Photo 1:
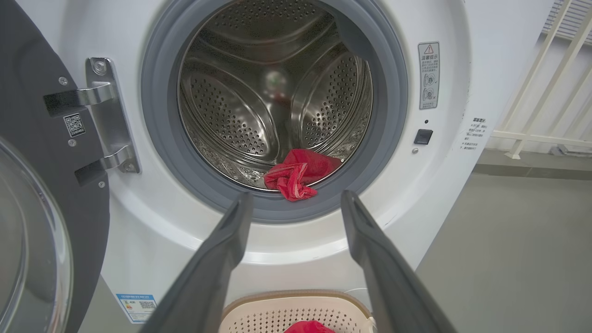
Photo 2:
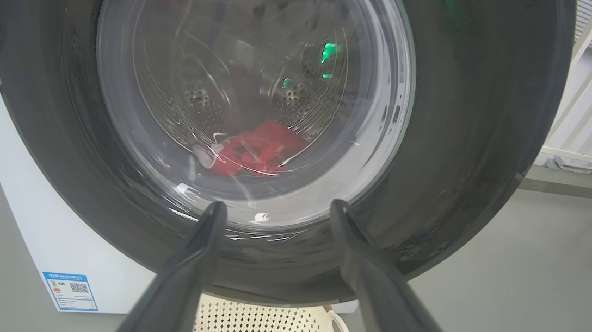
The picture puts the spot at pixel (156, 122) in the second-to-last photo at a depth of 0.279m.
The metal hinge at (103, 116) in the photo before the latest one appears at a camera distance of 0.257m.
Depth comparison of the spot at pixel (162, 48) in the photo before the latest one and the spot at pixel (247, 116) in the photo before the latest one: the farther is the spot at pixel (247, 116) in the photo before the latest one.
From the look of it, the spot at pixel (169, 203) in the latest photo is 0.348m from the camera.
